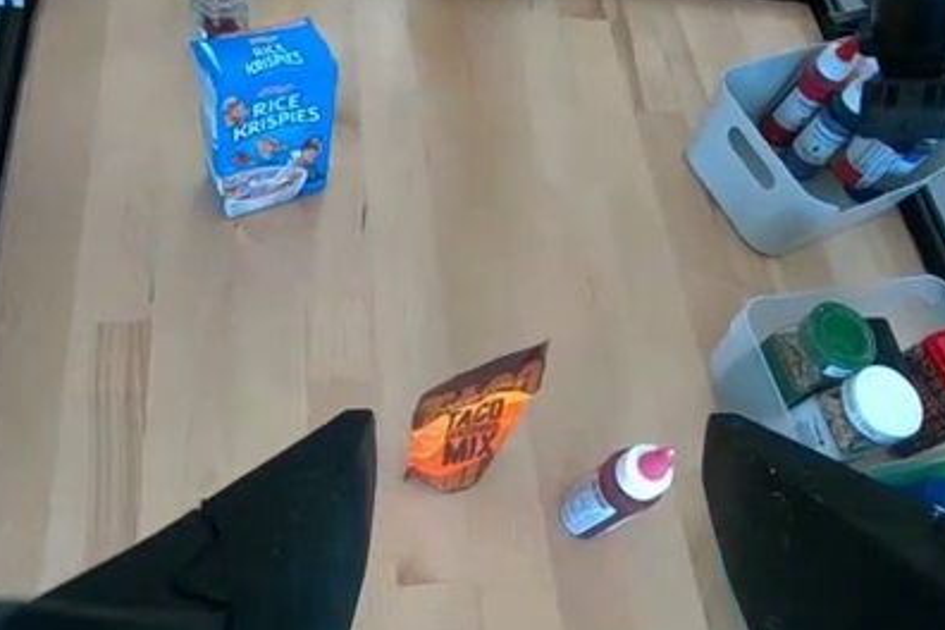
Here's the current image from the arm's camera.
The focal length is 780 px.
Operator: Which way, and how far, should the hand shift sideways to be centered on the blue cereal box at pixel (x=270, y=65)? Use a full sentence.
Robot: I need to move sideways to line up with the blue cereal box, and the move is 12.7 centimeters left.
Operator: quick check: the brown packet left or right of the tool tip
Use a full sentence.
Robot: Aligning the TCP with the brown packet requires a shift to the left.
Operator: I need the approach-axis distance from the fingertips to the blue cereal box. Use a full sentence.
Robot: Along where the gripper points, the separation between its tips and the blue cereal box is 36.3 centimeters.
Operator: in my own camera frame should I move up or down so I'm pointing straight at the blue cereal box
Use a full sentence.
Robot: Per the wrist feed, pointing the jaws at the blue cereal box needs a move up.
Operator: Say the depth of the brown packet. Use a full sentence.
Robot: The z-distance from the camera to the brown packet is 41.2 centimeters.
